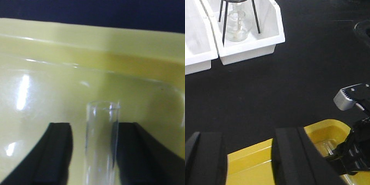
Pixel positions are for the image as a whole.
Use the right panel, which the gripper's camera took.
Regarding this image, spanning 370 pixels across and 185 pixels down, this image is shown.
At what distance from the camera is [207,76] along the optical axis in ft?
1.922

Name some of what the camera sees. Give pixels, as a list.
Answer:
- glass flask (238, 26)

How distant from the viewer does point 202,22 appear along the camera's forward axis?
541 millimetres

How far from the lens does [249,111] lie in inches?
21.42

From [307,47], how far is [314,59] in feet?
0.150

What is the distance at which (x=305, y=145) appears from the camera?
0.341ft

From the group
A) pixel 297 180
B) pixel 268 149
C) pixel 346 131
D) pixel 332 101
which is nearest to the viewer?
pixel 297 180

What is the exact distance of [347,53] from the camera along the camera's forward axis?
685 millimetres

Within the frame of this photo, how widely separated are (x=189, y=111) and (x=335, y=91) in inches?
12.43

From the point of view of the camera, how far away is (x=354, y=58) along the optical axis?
67.6cm

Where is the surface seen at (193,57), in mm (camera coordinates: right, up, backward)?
(-169, 72, -528)

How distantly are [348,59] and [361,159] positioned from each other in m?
0.335

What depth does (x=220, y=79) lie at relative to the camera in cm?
58.6

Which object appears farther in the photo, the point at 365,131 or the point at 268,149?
the point at 268,149

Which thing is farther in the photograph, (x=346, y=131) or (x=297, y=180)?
(x=346, y=131)

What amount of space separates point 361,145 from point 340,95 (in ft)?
0.245

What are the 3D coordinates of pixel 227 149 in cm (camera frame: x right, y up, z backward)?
(-9.2, -10.5, -48.7)

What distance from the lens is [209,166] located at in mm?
91
